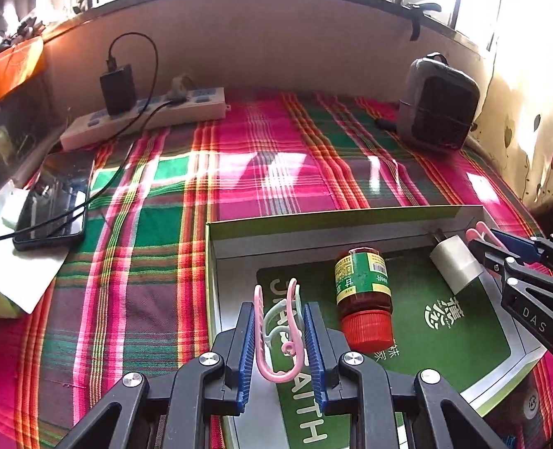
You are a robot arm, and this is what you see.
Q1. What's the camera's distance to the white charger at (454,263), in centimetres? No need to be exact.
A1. approximately 15 centimetres

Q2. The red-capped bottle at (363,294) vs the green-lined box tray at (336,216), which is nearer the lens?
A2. the red-capped bottle

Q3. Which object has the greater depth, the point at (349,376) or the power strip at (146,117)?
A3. the power strip at (146,117)

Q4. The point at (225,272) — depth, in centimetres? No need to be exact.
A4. approximately 16 centimetres

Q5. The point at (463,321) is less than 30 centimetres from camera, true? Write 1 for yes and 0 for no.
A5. 1

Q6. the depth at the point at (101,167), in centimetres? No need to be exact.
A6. approximately 24 centimetres

